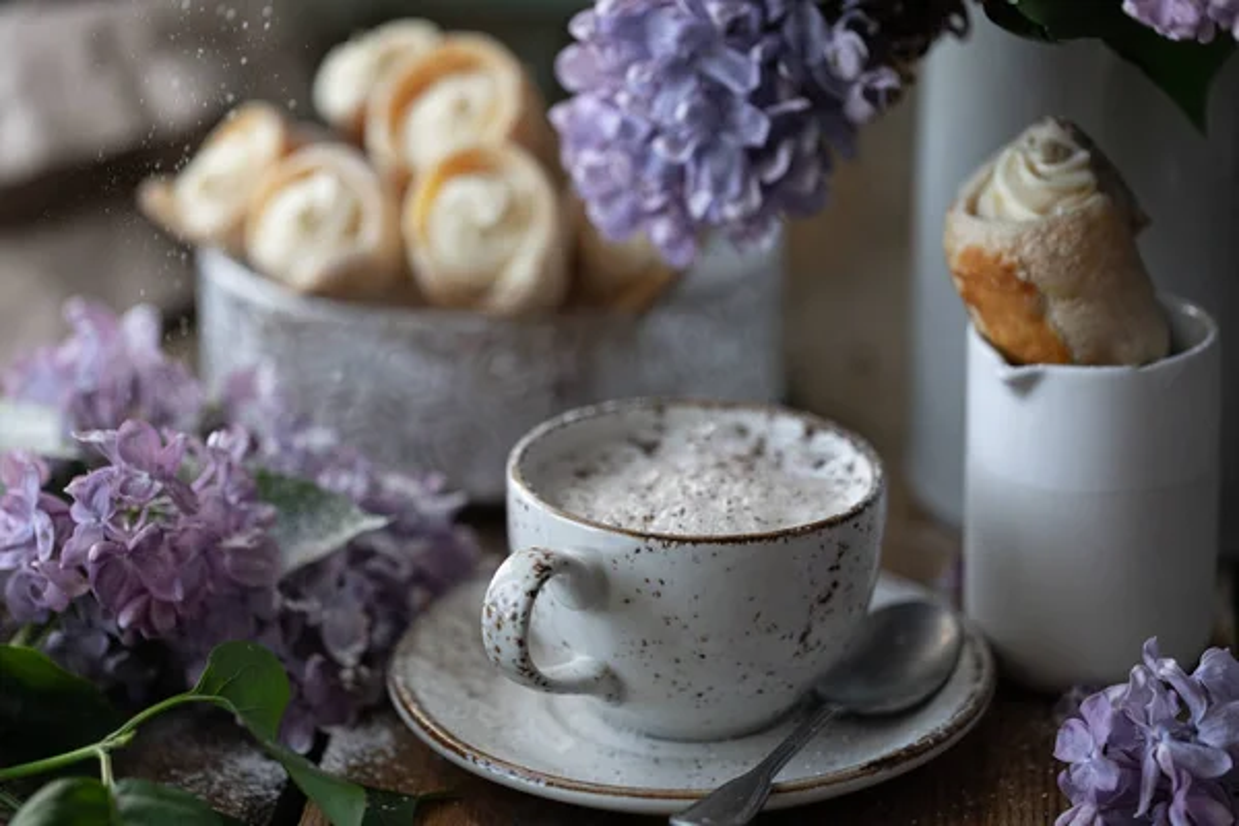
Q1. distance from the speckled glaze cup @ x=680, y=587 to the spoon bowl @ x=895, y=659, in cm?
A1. About 8.5 cm

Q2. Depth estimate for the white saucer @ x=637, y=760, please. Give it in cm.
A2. About 64.2 cm

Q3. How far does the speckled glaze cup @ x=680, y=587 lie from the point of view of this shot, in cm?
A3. About 61.6 cm

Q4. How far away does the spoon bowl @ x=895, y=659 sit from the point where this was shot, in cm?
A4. About 67.3 cm

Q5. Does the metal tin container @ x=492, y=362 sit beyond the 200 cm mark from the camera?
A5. No

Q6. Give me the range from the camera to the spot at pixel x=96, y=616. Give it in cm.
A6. About 65.0 cm

